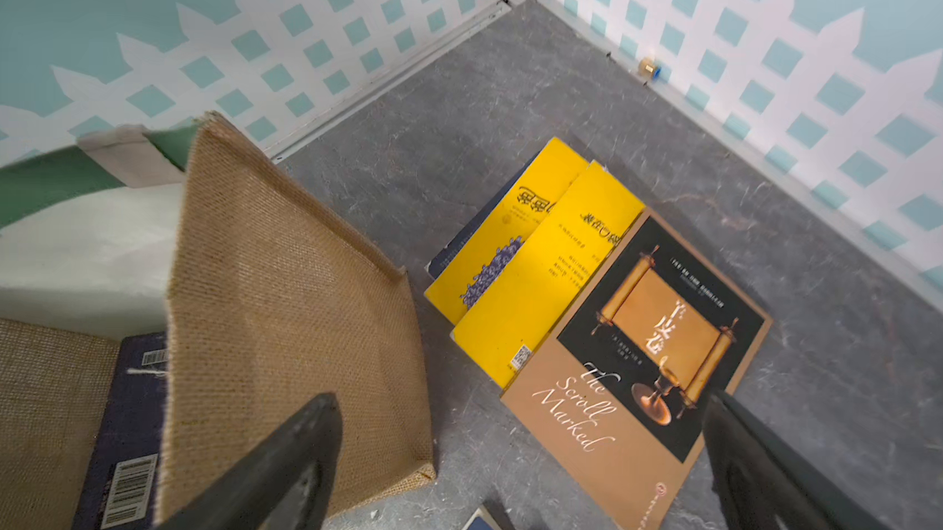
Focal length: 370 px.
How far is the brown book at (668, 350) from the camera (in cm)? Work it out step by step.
Actual span ≈ 20.8 cm
Opposite edges: (571, 475), (725, 278)
Span in pixels = √((725 - 571)² + (475 - 278)²) = 250 px
Depth = focal length × actual span / span in pixels = 370 × 20.8 / 250 = 30.8 cm
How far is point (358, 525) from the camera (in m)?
0.307
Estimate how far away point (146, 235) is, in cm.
22.7
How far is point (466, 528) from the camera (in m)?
0.285
